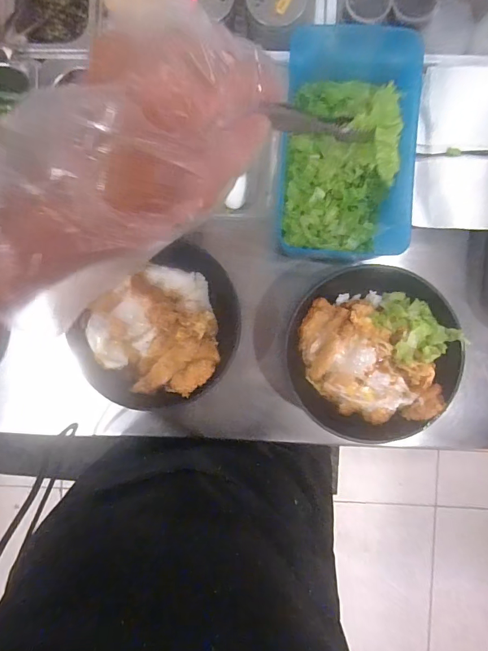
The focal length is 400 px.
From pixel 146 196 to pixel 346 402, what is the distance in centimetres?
32.7

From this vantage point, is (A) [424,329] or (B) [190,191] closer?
(B) [190,191]

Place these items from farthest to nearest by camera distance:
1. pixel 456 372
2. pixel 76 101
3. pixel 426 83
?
pixel 456 372 → pixel 426 83 → pixel 76 101

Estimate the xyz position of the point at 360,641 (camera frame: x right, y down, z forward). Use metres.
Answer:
(0.363, 0.984, 1.250)

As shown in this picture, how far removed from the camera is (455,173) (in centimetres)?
42.3

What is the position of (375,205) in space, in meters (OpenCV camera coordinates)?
(0.146, -0.132, 0.443)

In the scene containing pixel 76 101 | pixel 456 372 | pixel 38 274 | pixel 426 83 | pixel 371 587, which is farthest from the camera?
pixel 371 587

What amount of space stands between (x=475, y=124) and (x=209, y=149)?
36.3 cm

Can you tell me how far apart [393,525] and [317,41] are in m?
1.33

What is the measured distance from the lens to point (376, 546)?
127.7 centimetres

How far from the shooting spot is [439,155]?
0.43 metres

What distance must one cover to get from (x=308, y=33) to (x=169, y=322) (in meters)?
0.34

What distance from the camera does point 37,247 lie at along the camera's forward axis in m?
0.16

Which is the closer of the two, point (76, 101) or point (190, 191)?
point (76, 101)

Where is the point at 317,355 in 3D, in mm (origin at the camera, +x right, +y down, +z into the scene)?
(79, 32, 432)

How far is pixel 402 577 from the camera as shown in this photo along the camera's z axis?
128.3cm

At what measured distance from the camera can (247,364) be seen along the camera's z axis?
1.656 ft

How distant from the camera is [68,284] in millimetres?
178

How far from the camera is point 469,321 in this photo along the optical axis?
19.35 inches

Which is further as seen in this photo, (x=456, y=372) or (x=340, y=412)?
(x=456, y=372)

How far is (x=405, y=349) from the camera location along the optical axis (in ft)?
1.37

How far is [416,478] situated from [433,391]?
101.0cm

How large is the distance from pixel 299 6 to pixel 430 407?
43.2 cm
